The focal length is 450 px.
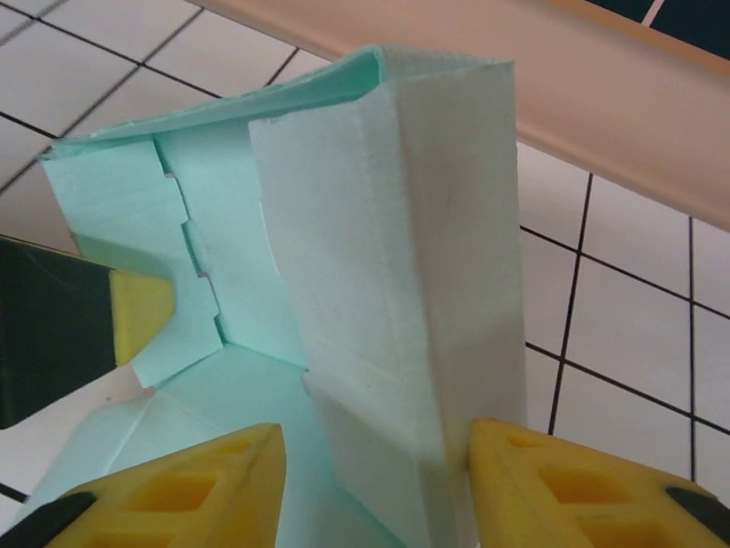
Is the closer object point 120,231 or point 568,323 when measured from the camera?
point 120,231

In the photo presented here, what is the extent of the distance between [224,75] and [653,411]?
1.404 ft

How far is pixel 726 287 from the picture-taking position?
380 mm

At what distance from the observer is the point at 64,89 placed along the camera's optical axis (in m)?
0.352

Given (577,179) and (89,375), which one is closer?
(89,375)

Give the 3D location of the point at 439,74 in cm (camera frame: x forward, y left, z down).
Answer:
(7.0, -1.2, -3.2)

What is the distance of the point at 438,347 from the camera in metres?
0.082

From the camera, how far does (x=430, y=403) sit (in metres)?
0.086

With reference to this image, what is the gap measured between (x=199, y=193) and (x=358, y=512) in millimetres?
128

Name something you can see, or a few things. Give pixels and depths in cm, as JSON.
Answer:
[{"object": "paper box", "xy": [388, 228], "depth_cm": 7.5}]

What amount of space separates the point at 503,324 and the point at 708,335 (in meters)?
0.356

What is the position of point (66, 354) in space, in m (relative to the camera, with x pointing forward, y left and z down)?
(0.144, 0.096, 0.024)

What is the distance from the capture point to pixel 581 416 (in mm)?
300

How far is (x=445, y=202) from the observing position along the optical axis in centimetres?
7.6

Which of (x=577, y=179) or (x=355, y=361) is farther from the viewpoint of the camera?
(x=577, y=179)

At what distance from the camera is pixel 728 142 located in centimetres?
38.1

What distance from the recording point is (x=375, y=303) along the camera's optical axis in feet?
0.278

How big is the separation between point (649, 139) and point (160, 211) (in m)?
0.418
